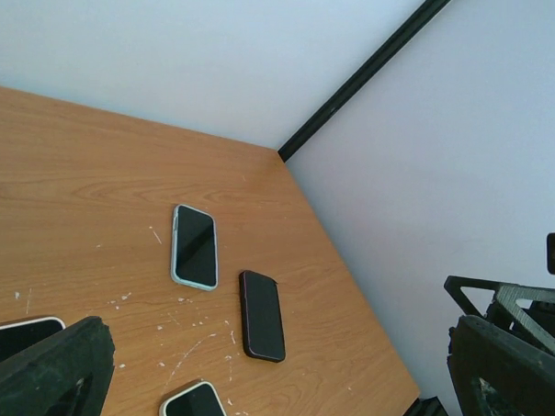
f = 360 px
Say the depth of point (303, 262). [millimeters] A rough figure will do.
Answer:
Approximately 780 millimeters.
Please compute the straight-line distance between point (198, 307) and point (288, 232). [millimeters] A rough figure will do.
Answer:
Approximately 332 millimeters.
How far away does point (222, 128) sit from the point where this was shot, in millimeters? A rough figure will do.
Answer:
Approximately 857 millimeters.
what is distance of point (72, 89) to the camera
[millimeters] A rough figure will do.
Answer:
Approximately 592 millimeters.
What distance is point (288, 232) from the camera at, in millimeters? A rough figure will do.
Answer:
Approximately 811 millimeters.
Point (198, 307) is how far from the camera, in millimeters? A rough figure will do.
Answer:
Approximately 525 millimeters.
